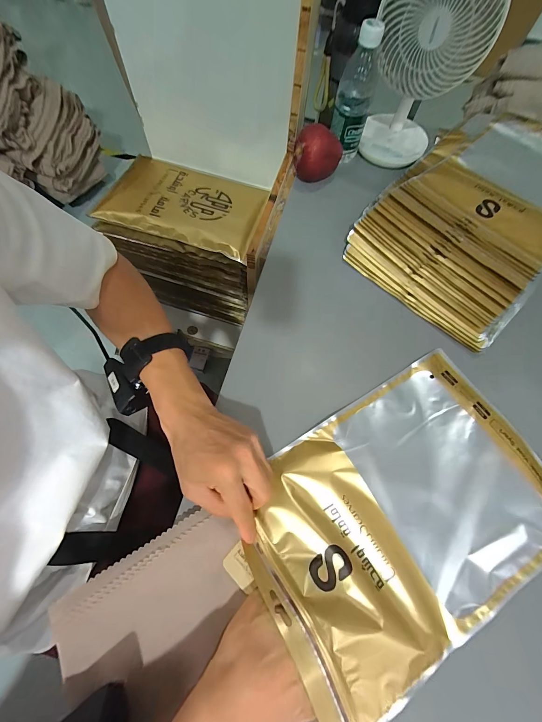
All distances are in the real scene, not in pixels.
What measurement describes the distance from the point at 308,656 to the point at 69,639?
0.716 feet

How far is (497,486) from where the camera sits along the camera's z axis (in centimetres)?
32.9

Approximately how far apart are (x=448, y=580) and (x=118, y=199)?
2.615 ft

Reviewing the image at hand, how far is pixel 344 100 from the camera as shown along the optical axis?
0.486m

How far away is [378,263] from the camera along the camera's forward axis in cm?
44.0

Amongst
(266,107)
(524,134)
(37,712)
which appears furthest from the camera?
(37,712)

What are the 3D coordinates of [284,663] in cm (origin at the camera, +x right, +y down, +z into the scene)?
(1.1, 24.6, 23.2)

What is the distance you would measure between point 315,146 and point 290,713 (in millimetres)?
667

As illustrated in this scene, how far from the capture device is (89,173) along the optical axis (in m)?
1.353

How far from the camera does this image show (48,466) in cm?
29.8

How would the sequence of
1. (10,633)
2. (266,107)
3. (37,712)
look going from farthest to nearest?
1. (37,712)
2. (266,107)
3. (10,633)

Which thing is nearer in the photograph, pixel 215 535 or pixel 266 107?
pixel 215 535

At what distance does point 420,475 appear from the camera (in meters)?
0.336

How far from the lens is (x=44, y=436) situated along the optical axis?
0.961ft

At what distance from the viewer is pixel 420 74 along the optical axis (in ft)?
1.485

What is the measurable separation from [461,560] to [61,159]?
1.672 meters

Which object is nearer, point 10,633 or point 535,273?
point 10,633

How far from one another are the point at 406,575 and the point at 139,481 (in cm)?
34.4

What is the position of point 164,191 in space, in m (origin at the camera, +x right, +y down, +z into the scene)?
(-0.231, -0.369, 0.622)

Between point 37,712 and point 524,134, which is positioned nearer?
point 524,134

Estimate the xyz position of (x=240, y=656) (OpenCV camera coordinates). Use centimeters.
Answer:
(-2.5, 23.8, 23.0)

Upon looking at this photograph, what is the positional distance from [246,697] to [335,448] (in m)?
0.217

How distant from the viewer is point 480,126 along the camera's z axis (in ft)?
1.842
